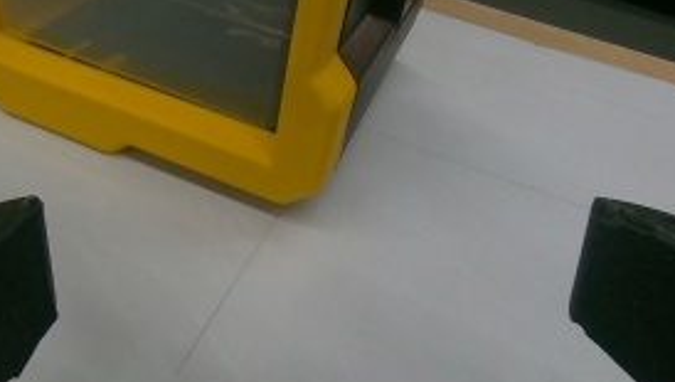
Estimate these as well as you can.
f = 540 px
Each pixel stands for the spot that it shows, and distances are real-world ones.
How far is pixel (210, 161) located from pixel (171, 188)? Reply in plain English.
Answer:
Somewhere around 2.1 cm.
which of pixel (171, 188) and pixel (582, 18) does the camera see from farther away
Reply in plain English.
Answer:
Pixel (582, 18) is farther.
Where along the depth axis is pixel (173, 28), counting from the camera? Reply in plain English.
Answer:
The depth is 16.0 cm.
